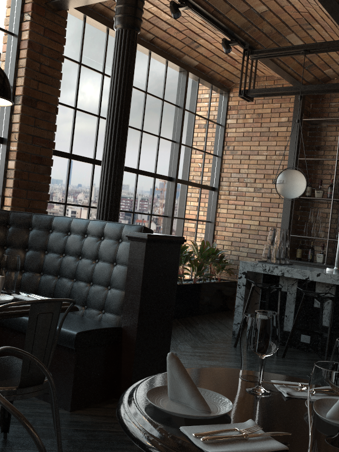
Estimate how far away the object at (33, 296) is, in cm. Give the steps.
Opposite edges: (12, 293), (49, 299)
Actual span: about 20.0 cm
Apparent span = sqrt((49 - 12)^2 + (299 - 293)^2) = 37 px
Focal length: about 520 px
Depth = focal length * actual span / apparent span = 520 * 20.0 / 37 = 281.1 cm
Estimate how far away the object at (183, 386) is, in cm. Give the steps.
Opposite edges: (166, 357), (230, 411)
Actual span: about 22.2 cm
Apparent span = sqrt((230 - 166)^2 + (411 - 357)^2) = 84 px
Depth = focal length * actual span / apparent span = 520 * 22.2 / 84 = 137.4 cm
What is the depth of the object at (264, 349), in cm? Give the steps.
Opposite edges: (267, 310), (260, 396)
Actual span: about 26.2 cm
Apparent span = sqrt((267 - 260)^2 + (396 - 310)^2) = 86 px
Depth = focal length * actual span / apparent span = 520 * 26.2 / 86 = 158.4 cm
